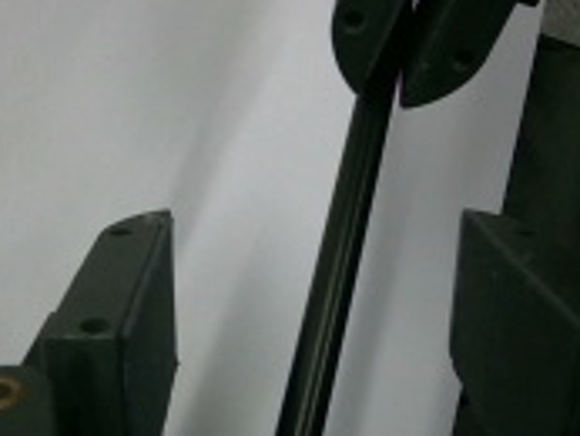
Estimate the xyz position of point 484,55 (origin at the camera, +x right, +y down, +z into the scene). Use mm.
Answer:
(28, -23, 105)

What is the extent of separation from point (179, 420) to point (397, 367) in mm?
46

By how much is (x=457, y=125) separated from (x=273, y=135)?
0.05m

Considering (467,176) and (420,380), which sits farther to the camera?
(467,176)

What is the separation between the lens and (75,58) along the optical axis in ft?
0.56

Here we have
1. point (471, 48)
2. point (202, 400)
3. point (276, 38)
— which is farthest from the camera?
point (276, 38)

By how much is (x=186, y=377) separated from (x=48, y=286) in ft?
0.11

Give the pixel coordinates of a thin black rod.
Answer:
(320, 353)

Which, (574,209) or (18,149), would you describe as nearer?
(18,149)

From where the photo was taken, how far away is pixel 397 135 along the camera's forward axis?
179 millimetres

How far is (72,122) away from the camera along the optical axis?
0.529 ft

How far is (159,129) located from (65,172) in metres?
0.02

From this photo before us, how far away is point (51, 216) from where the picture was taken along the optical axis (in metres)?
0.15

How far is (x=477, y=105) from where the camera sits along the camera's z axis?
0.621 feet

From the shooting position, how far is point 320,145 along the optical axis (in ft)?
0.57

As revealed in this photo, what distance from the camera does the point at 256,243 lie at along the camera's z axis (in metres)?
0.16

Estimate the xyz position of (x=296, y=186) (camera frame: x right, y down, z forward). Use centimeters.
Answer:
(0.1, -0.7, 16.6)

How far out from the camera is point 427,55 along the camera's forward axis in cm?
10.6
